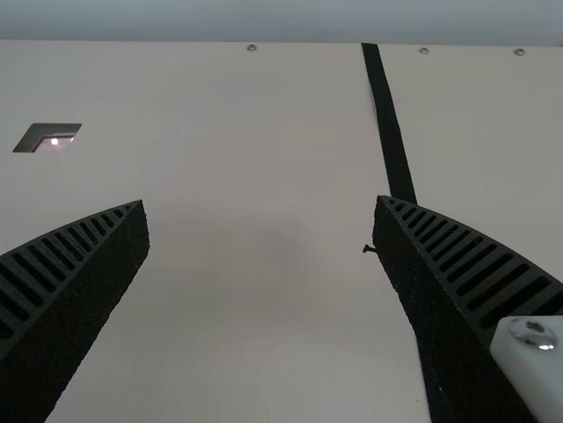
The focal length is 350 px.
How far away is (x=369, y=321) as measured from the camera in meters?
0.270

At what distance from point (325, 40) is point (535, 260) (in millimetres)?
444

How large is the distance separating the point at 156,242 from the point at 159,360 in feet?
0.342

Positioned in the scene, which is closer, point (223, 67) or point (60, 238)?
point (60, 238)

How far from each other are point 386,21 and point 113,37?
44.7cm

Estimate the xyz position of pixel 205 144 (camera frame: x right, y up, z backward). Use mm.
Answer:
(-87, 75, -391)

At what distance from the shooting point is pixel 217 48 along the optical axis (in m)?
0.520

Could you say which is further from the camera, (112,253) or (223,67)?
(223,67)

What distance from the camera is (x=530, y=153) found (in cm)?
37.9

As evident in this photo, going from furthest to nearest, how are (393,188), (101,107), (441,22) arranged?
(441,22), (101,107), (393,188)

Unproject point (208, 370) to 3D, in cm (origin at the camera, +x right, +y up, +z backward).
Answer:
(-5.4, -11.5, -24.9)

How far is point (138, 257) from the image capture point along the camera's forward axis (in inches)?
4.47

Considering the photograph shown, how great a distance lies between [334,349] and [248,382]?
67 millimetres

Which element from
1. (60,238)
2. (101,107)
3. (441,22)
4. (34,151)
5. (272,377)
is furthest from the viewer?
(441,22)

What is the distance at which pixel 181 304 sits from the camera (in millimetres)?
279

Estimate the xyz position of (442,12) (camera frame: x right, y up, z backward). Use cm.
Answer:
(24.7, 30.6, -52.8)

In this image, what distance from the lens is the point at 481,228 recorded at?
12.65 inches

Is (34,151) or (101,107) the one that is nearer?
(34,151)

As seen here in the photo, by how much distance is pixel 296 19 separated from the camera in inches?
21.45

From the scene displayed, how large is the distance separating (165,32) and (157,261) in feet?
1.431

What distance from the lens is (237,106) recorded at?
43.2 centimetres

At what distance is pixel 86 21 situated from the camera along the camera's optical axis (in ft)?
1.832

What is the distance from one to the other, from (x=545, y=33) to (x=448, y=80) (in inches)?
9.28
